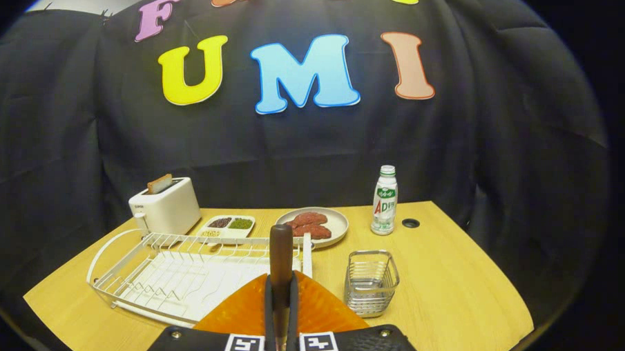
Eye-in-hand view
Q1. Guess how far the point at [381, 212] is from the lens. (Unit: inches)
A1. 21.6 inches

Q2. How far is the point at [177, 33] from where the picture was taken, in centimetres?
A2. 62.5 centimetres

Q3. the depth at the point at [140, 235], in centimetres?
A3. 55.4 centimetres

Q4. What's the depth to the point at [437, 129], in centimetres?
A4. 71.6 centimetres

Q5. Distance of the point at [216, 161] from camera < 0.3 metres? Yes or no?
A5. No

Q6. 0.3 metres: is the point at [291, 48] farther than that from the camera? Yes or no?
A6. Yes

